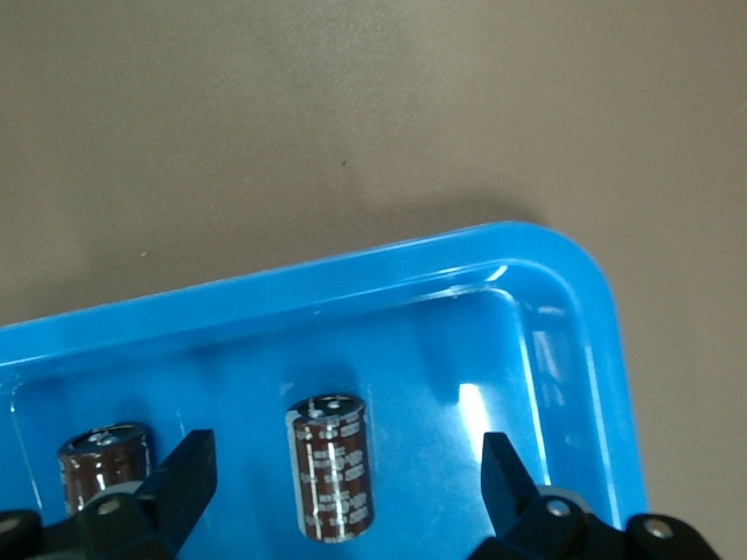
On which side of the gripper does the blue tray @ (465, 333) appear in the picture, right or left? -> right
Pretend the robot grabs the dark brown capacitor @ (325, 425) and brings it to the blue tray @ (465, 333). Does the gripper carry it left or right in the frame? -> right
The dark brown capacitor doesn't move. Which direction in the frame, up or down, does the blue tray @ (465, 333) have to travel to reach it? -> down
